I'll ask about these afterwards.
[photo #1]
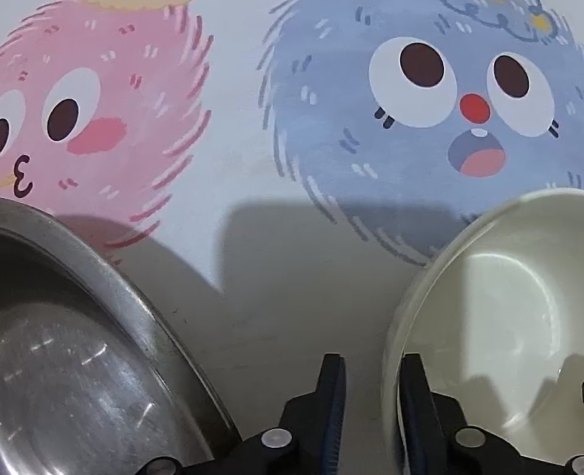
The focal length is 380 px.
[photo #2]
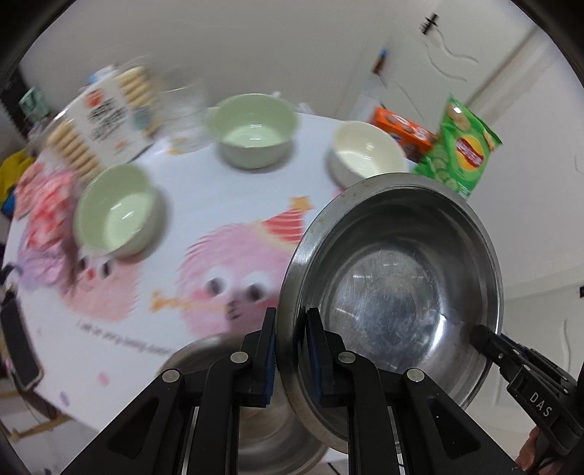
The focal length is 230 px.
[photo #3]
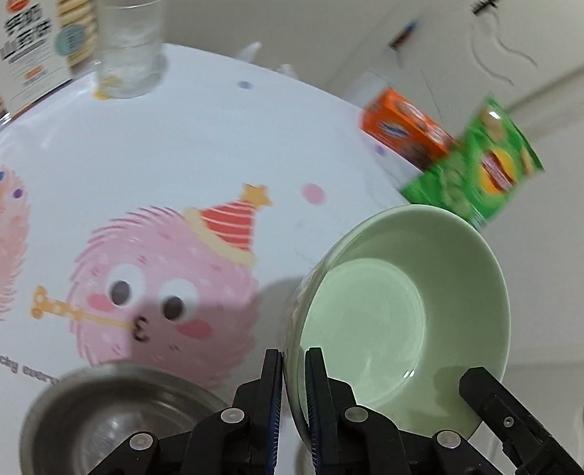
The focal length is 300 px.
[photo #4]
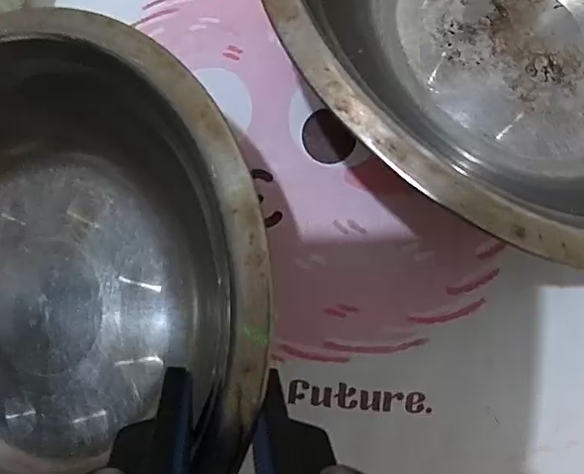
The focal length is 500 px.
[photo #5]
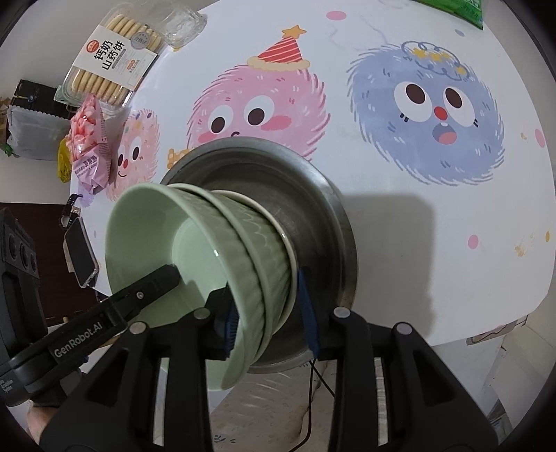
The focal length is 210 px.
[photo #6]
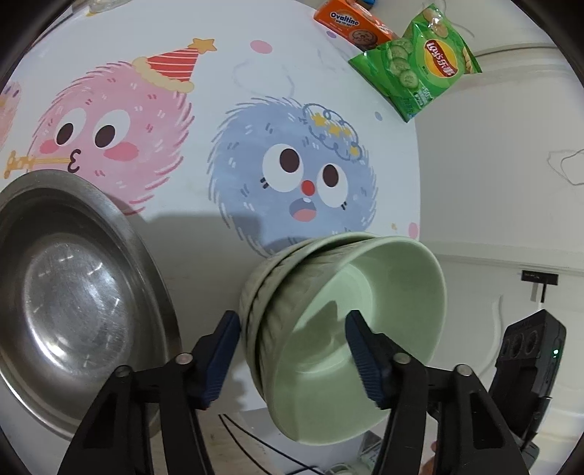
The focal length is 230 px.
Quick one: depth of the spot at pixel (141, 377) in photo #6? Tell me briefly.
Roughly 65 millimetres.
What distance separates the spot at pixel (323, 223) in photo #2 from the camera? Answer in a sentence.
It's about 107 millimetres away.
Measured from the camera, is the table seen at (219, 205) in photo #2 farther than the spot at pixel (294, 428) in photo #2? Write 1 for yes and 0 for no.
1
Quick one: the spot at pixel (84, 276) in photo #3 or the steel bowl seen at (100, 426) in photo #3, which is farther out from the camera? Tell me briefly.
Probably the spot at pixel (84, 276) in photo #3.
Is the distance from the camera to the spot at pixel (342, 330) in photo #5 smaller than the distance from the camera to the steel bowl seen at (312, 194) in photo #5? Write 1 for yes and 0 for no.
1
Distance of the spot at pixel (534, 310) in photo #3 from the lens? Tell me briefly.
About 789 millimetres.
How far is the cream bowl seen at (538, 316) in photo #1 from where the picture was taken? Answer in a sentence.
I'd estimate 132 millimetres.
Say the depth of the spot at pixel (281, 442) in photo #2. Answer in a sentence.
The camera is 201 millimetres from the spot at pixel (281, 442) in photo #2.
